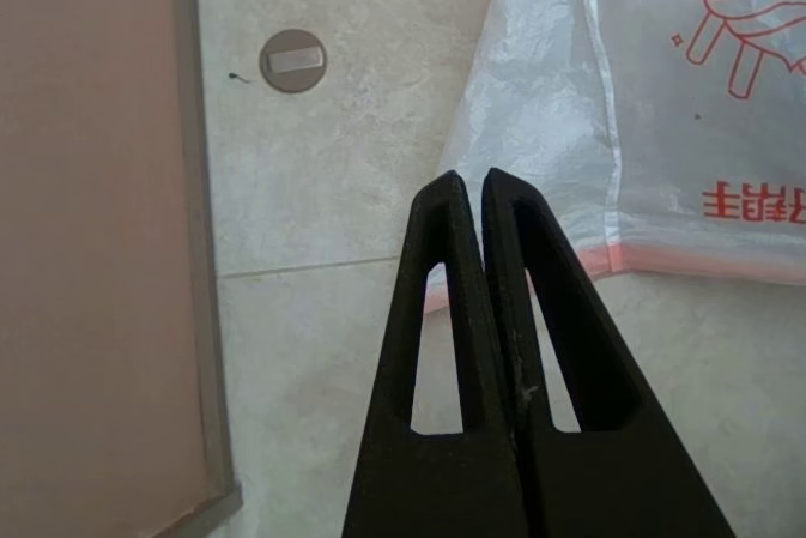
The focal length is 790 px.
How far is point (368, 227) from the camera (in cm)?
66.7
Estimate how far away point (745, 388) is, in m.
0.636
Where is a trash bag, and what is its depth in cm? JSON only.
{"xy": [664, 94], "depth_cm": 57.5}
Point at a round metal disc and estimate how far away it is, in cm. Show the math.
Pixel: (291, 52)
Edges: (270, 84), (316, 37)
Span in pixels = sqrt((316 - 270)^2 + (84 - 37)^2) = 66 px
Actual span: about 6.0 cm
Depth = focal length * actual span / span in pixels = 790 * 6.0 / 66 = 71.8 cm
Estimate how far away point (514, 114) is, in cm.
60.9
